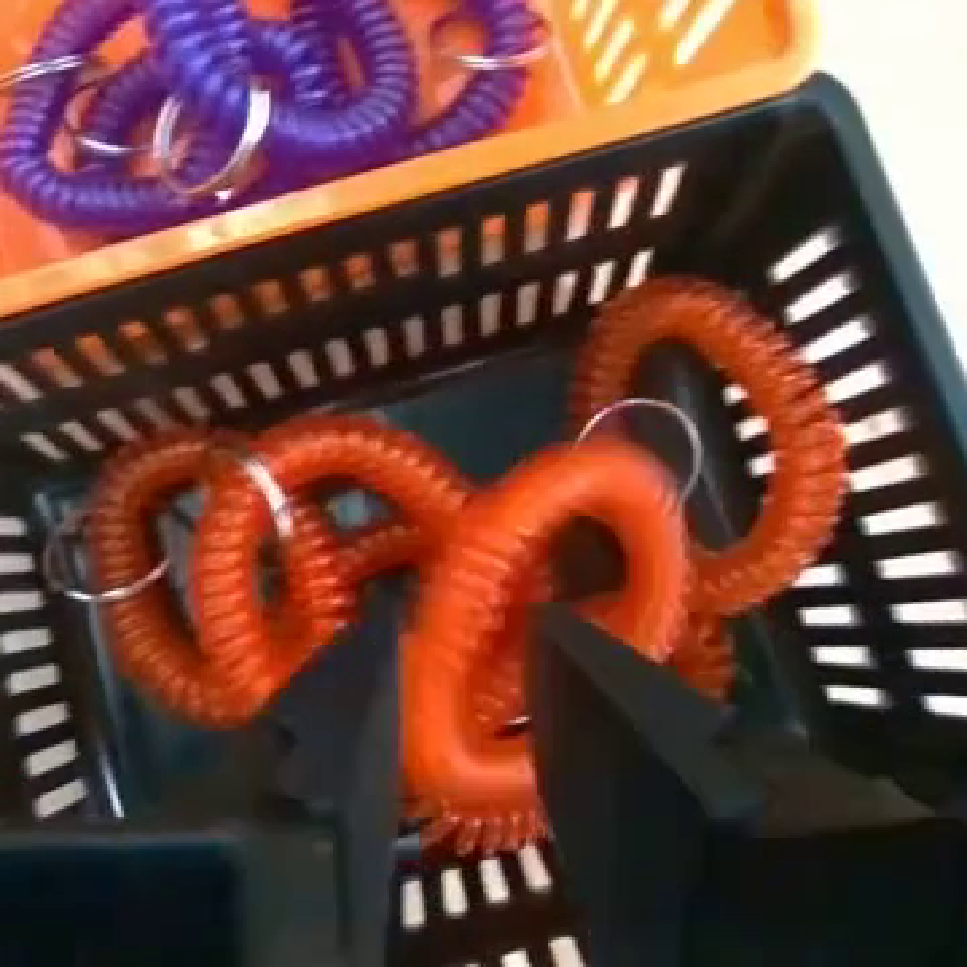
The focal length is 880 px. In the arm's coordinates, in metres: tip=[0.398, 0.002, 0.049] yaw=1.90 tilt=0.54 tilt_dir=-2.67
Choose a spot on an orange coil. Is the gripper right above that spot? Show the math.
Orange coil: at (463, 705)
Where the gripper would land: (467, 636)
Error right in the picture ≈ 0.000 m
Error up in the picture ≈ -0.010 m
Picture right, in the arm's axes = (cos(yaw), sin(yaw)) = (cos(1.90), sin(1.90)) = (-0.323, 0.946)
Picture up, in the arm's axes = (-sin(yaw), cos(yaw)) = (-0.946, -0.323)
Move = error right × picture right + error up × picture up = 0.000 × (-0.323, 0.946) + (-0.010) × (-0.946, -0.323) = (0.009, 0.003) m
New position = tip + move = (0.398, 0.002) + (0.009, 0.003) = (0.407, 0.005) m
Length of the move = √(0.009² + 0.003²) = 0.009 m
Lined up (within 0.02 m)? 0.009 < 0.02, so yes
